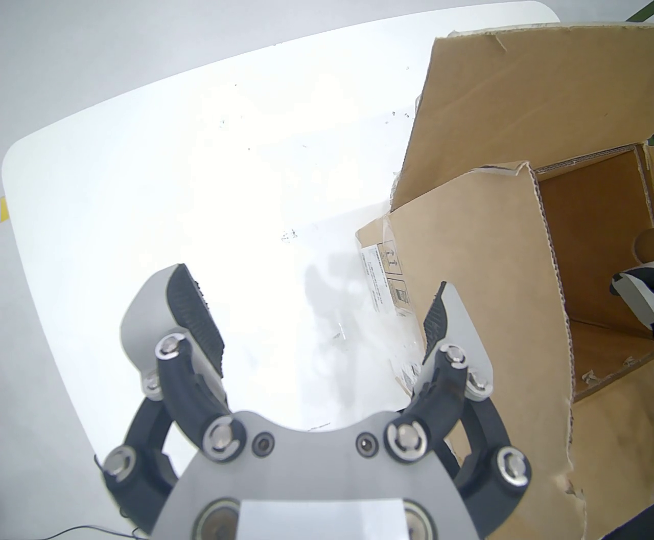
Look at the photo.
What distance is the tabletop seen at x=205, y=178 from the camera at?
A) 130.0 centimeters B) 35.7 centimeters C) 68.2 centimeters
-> B
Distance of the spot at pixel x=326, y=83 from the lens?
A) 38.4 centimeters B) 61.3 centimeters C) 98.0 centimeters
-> A
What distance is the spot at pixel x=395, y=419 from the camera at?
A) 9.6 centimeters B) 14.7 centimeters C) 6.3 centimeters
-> C
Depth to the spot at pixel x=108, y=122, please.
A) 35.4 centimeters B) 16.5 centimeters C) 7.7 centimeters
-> A
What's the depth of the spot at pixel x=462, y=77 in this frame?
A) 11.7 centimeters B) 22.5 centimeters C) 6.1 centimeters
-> A
